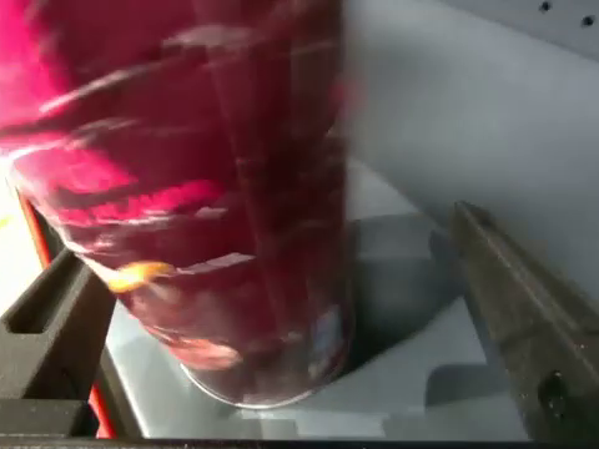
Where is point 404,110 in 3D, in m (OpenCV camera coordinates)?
(0.062, -0.068, 0.247)

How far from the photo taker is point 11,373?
0.211 feet

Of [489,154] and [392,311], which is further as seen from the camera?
[489,154]

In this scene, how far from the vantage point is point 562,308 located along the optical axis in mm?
85

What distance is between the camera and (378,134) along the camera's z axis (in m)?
0.235

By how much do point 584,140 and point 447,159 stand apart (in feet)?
0.228

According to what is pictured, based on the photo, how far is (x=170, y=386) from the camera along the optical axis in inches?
5.90

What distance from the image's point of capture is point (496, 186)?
0.204m

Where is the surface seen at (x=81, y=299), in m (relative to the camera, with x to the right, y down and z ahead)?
(-0.046, 0.016, 0.082)

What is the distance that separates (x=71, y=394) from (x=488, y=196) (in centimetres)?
18.8

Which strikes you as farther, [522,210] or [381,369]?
[522,210]

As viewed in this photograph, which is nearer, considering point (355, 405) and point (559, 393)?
point (559, 393)

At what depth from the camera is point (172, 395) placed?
14.8 cm

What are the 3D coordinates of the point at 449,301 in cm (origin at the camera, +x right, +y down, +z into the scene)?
(5.9, 3.1, 16.7)

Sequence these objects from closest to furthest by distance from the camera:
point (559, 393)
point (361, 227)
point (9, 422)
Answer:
point (9, 422)
point (559, 393)
point (361, 227)

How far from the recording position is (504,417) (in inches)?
5.50

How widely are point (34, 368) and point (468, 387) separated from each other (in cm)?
13.5

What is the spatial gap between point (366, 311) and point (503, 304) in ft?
0.234

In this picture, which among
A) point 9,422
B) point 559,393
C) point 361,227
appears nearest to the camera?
point 9,422

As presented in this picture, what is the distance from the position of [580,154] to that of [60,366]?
0.240 metres

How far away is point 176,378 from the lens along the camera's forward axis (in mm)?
152

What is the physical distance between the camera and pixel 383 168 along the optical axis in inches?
8.50

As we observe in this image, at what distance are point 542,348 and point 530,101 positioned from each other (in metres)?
0.202
